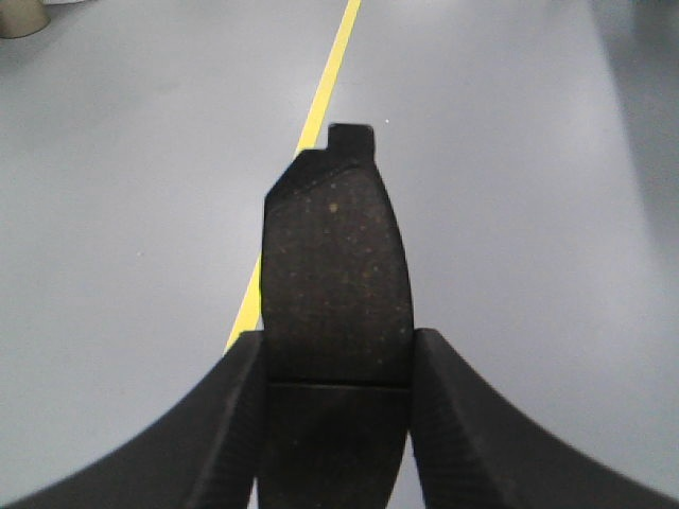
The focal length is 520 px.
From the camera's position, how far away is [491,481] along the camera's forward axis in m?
0.065

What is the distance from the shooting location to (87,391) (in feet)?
4.121

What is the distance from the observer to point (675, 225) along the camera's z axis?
1.493 metres

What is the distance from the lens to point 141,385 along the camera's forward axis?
1260mm

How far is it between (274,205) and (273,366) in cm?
3.5

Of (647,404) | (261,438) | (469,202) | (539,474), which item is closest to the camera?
(539,474)

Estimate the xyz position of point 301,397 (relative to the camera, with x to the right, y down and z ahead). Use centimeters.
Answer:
(-0.8, 3.5, 11.5)

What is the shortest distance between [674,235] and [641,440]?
625mm

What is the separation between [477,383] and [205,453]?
50 mm

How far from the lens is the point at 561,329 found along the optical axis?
130.0 cm

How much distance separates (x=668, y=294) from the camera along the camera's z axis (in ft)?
4.430

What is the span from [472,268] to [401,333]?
1367mm

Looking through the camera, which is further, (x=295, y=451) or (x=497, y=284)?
(x=497, y=284)

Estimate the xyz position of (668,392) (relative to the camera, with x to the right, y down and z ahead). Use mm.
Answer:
(740, 350, 1186)

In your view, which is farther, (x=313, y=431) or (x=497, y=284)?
(x=497, y=284)

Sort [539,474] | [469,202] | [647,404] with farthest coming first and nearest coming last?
1. [469,202]
2. [647,404]
3. [539,474]

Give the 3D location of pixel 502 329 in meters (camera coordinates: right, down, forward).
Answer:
(0.405, 0.229, 1.307)

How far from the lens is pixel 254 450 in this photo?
3.91 inches

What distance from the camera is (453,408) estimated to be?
0.280 feet

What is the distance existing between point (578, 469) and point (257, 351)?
0.059m

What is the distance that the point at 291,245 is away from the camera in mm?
113

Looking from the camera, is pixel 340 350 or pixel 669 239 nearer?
pixel 340 350

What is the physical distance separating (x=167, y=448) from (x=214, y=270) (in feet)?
3.700
